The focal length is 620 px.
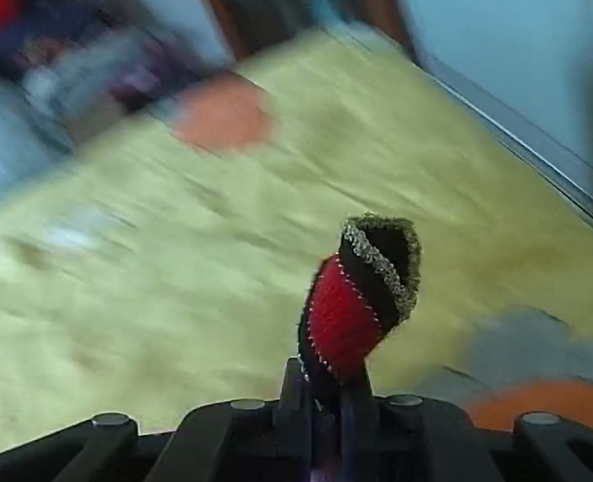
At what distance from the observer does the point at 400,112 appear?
403 mm

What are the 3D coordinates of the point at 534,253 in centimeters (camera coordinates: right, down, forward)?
(10.4, 0.6, 26.0)

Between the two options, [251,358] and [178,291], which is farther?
[178,291]

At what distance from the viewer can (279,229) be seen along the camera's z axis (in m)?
0.358

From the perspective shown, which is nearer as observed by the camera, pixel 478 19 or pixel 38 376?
pixel 38 376

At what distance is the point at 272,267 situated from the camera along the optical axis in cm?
33.2

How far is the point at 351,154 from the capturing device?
1.271 ft

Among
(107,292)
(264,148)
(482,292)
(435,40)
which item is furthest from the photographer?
(435,40)

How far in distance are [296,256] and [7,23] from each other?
1813 mm

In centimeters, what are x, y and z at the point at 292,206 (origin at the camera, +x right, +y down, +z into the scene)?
(-0.3, -2.0, 36.9)

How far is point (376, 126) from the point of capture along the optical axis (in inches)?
15.86

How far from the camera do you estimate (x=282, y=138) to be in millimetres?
445

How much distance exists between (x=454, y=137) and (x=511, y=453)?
295mm

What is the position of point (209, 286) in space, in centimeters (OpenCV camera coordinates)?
(-4.8, 2.5, 34.5)

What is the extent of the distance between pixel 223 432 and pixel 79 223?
443 mm

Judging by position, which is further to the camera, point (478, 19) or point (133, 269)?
point (478, 19)

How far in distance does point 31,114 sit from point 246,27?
3.353 feet

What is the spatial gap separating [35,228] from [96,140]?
5.119 feet

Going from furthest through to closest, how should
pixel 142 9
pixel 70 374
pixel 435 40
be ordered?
pixel 142 9 → pixel 435 40 → pixel 70 374

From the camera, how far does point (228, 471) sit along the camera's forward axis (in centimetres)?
8.3

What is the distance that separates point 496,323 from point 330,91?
28.0cm

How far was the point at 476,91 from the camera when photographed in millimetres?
1085

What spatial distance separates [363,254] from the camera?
0.314ft
